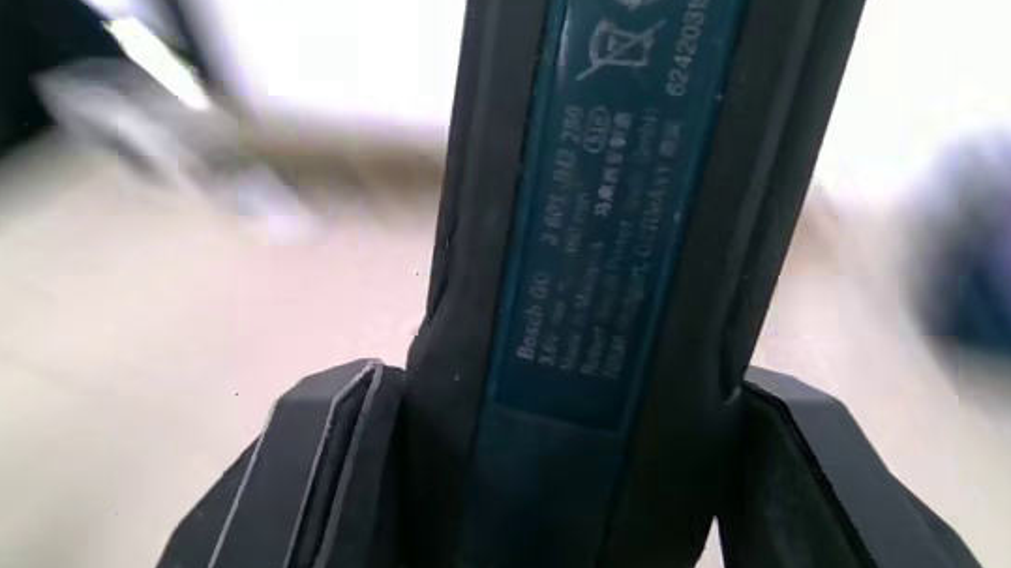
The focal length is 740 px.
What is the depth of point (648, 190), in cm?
6.1
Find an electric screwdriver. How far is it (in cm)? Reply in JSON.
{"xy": [651, 66], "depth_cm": 5.9}
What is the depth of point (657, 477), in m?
0.072
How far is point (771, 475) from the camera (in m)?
0.073
